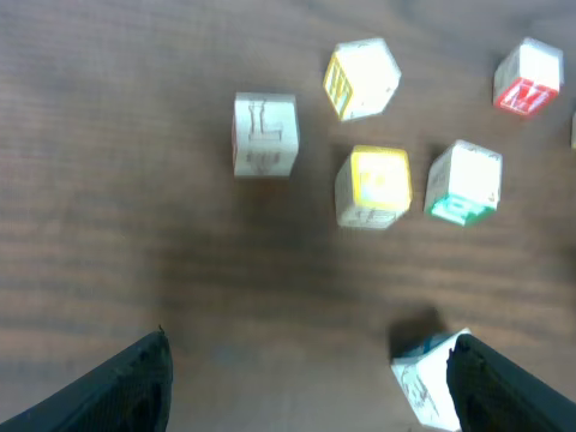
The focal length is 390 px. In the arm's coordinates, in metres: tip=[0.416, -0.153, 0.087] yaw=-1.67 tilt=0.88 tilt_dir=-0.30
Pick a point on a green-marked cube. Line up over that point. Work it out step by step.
Green-marked cube: at (465, 174)
Spot straight below the gripper: (258, 367)
Gap right in the image ≈ 0.104 m
Gap up in the image ≈ 0.101 m
Image right, in the arm's axes = (cos(yaw), sin(yaw)) = (cos(-1.67), sin(-1.67)) = (-0.099, -0.995)
Image up, in the arm's axes = (-sin(yaw), cos(yaw)) = (0.995, -0.099)
Move = gap right × image right + gap up × image up = 0.104 × (-0.099, -0.995) + 0.101 × (0.995, -0.099) = (0.090, -0.113) m
Goal = tip + move = (0.416, -0.153) + (0.090, -0.113) = (0.506, -0.266) m
Length of the move = √(0.090² + (-0.113)²) = 0.144 m
Lined up before moving (within 0.02 m)? 0.144 ≥ 0.02, so no
